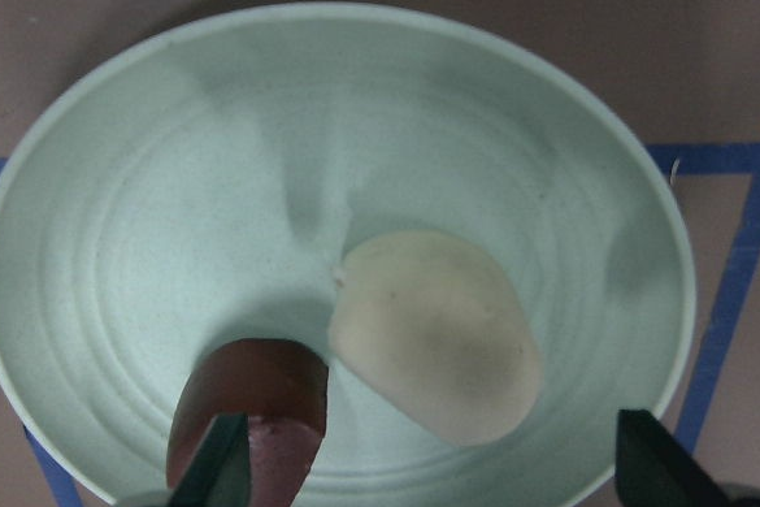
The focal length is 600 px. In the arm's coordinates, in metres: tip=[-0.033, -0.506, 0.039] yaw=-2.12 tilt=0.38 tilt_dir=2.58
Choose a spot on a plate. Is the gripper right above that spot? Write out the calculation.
Plate: at (174, 215)
Spot straight below the gripper: (428, 426)
Gap right in the image ≈ -0.072 m
Gap up in the image ≈ 0.044 m
Image right, in the arm's axes = (cos(yaw), sin(yaw)) = (cos(-2.12), sin(-2.12)) = (-0.522, -0.853)
Image up, in the arm's axes = (-sin(yaw), cos(yaw)) = (0.853, -0.522)
Move = gap right × image right + gap up × image up = -0.072 × (-0.522, -0.853) + 0.044 × (0.853, -0.522) = (0.075, 0.038) m
Target = tip + move = (-0.033, -0.506) + (0.075, 0.038) = (0.042, -0.468) m
Distance to move = √(0.075² + 0.038²) = 0.084 m
Lined up (within 0.02 m)? 0.084 ≥ 0.02, so no
